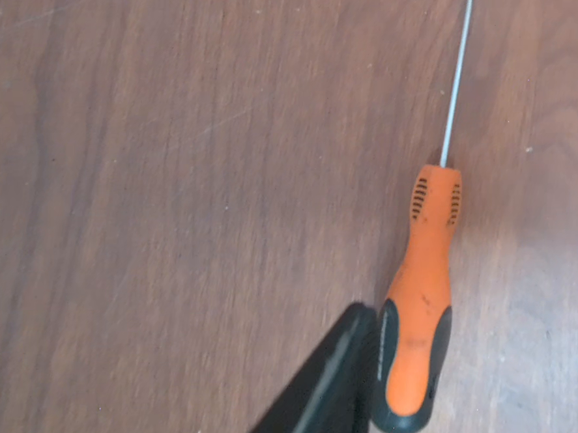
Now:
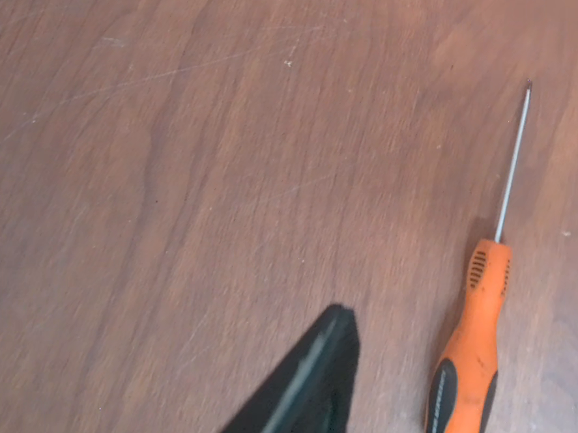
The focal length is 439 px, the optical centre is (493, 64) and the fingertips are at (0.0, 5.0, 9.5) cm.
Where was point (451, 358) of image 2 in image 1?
[393, 298]
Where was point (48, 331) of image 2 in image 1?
out of view
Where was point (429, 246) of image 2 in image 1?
[369, 178]
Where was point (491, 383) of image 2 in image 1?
[440, 320]
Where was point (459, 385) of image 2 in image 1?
[400, 327]
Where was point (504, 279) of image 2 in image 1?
[451, 206]
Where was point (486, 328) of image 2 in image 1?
[432, 262]
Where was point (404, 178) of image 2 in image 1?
[332, 106]
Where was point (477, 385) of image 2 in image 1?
[422, 325]
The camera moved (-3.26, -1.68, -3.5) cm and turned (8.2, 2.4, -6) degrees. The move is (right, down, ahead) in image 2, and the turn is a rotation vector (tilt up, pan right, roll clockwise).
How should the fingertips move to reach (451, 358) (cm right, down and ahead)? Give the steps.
Match in image 1: (393, 298)
Lens distortion: small
Without the rotation = (393, 298) rotated by (-8.2, -2.4, 6) degrees = (333, 375)
Parallax in x = 333 - 451 = -118 px
Pixels from centre = 333 - 493 = -160 px
Depth = (focal length * move right - pixels from centre * move ahead) / parallax = (439 * (-3.26) - (-160) * (-3.5)) / (-118) = (-1431.14 - 560) / (-118) = -1991.14 / (-118) = 16.9 cm
Right of the camera ~ -1.6 cm
Down from the camera ~ 10.6 cm
From the fingertips = (right, down, depth) - fingertips = (-1.6, 10.6, 16.9) - (0.0, 5.0, 9.5) = (-1.6, 5.6, 7.4) cm
Between the fingers? no
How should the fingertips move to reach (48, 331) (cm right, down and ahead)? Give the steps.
Match in image 1: out of view, so can't triangulate
Depth ~ 17.4 cm
Right of the camera ~ -17.7 cm
Down from the camera ~ 10.0 cm
From the fingertips = (right, down, depth) - fingertips = (-17.7, 10.0, 17.4) - (0.0, 5.0, 9.5) = (-17.7, 5.0, 7.9) cm
Between the fingers? no
